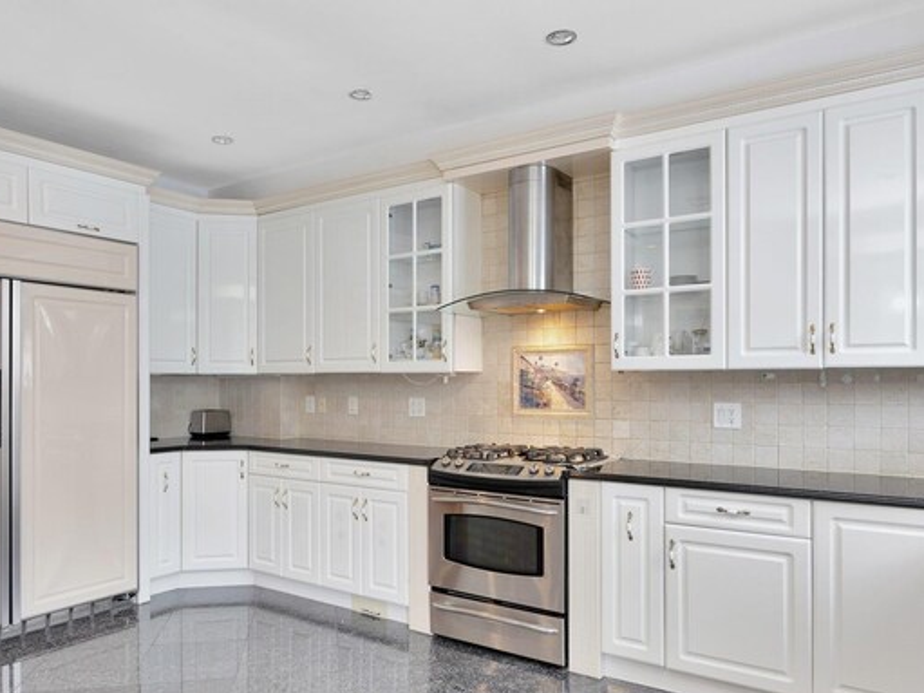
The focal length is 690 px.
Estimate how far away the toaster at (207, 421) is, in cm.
485.9
